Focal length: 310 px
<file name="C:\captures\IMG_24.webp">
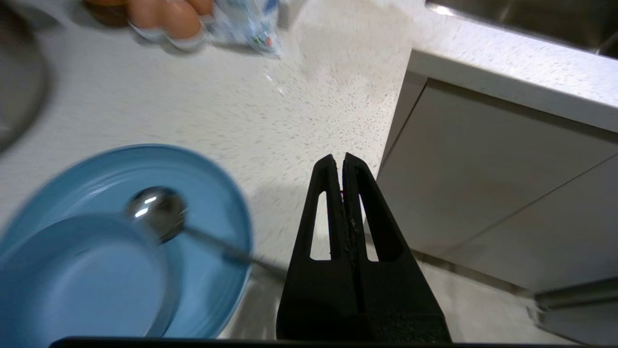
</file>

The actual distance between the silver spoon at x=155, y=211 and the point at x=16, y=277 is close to ten centimetres.
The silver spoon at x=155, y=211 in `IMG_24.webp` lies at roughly twenty-seven centimetres from the camera.
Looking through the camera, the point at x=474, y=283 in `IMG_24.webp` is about one hundred twelve centimetres away.
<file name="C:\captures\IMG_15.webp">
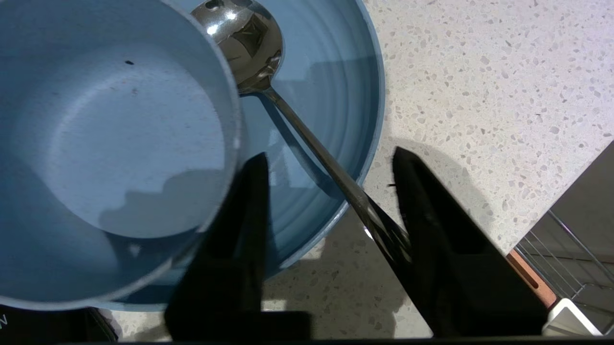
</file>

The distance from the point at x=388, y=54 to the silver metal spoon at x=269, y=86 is seven centimetres.
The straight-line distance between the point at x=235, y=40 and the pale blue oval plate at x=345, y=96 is six centimetres.
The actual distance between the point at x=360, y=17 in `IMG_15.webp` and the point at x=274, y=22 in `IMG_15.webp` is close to four centimetres.
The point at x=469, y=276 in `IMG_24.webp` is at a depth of one hundred thirteen centimetres.
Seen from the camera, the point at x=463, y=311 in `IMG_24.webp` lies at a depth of one hundred eight centimetres.
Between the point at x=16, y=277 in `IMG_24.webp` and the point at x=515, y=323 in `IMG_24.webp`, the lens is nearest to the point at x=16, y=277 in `IMG_24.webp`.
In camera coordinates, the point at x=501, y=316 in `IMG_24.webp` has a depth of one hundred seven centimetres.
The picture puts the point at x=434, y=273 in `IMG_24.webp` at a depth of one hundred fourteen centimetres.
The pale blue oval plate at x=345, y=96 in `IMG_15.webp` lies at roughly sixteen centimetres from the camera.
